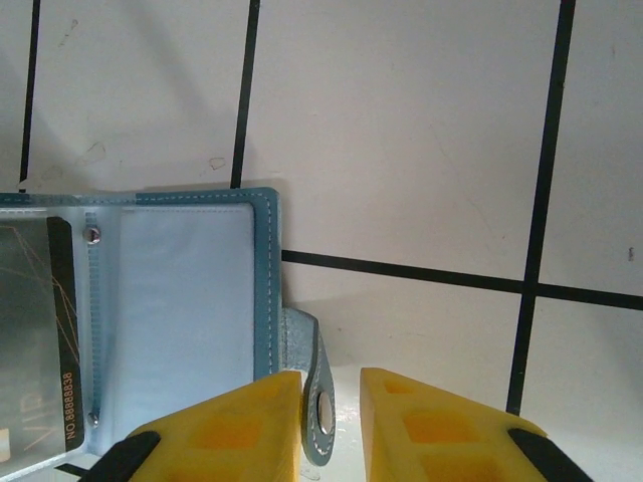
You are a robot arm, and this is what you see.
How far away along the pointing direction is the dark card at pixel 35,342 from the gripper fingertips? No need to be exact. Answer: approx. 4 centimetres
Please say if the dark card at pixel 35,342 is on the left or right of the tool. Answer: left
